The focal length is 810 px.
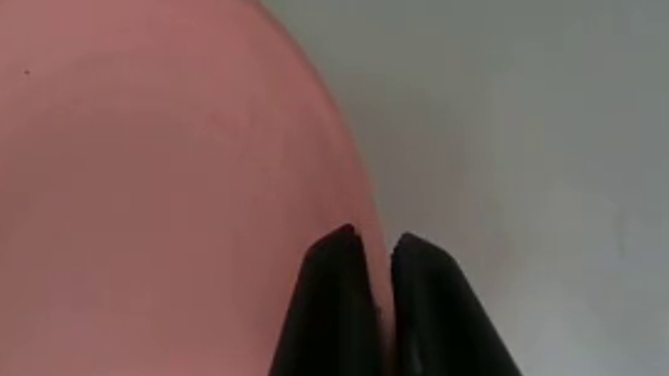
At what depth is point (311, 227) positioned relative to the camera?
143mm

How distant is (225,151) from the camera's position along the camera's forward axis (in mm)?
156

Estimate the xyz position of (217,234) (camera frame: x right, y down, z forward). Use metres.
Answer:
(-0.023, 0.009, 0.157)

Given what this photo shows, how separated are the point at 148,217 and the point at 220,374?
37mm

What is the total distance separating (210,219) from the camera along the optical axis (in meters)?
0.16

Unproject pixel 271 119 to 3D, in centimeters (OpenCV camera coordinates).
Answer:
(-1.2, -1.2, 14.9)

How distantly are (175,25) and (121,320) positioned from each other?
2.44 inches

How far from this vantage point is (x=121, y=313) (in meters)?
0.17

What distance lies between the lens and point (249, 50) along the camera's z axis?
151 mm

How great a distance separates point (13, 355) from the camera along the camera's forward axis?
18.1 centimetres

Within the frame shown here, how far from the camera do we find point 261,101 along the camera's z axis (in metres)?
0.15

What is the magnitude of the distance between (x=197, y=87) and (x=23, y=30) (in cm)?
4.8

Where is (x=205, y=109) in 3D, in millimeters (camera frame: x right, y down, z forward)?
(-25, -15, 159)

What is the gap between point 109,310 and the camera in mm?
170

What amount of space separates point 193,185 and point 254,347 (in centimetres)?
3.5

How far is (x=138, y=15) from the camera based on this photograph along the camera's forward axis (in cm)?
16.3
